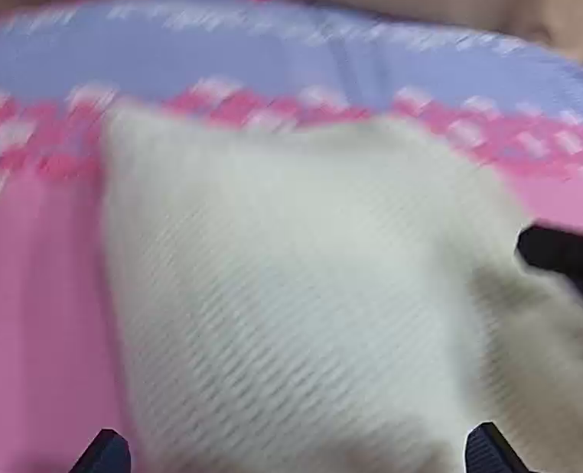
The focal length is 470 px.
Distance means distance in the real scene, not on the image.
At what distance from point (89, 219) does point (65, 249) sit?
2.7 cm

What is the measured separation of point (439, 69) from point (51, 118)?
41.2 centimetres

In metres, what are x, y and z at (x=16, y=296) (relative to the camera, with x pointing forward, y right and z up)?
(0.213, -0.140, -0.026)

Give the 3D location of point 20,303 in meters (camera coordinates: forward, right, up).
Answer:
(0.211, -0.137, -0.030)

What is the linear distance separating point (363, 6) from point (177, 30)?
26.5 centimetres

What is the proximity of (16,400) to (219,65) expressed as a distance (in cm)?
33.2

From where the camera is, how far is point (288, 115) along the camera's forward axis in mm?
375

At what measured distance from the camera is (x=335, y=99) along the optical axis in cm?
41.0

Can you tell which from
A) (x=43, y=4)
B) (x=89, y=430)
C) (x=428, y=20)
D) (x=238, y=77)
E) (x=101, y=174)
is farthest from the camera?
(x=428, y=20)

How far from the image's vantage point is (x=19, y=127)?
0.306 metres

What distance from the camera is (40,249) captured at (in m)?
0.238

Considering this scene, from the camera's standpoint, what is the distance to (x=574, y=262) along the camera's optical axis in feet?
0.559

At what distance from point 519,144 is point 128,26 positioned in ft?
1.327

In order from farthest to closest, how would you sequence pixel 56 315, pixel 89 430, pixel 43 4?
pixel 43 4, pixel 56 315, pixel 89 430

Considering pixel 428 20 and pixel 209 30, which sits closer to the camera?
pixel 209 30

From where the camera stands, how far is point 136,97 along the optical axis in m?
0.358

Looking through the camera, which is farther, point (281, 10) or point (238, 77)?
point (281, 10)

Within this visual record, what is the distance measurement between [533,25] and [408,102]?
0.362 metres

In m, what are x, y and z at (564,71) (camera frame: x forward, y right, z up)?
(0.605, 0.405, 0.263)

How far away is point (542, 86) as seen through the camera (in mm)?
571

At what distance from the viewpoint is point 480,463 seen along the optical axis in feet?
0.317

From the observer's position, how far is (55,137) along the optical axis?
305mm

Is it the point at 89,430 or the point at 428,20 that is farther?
the point at 428,20
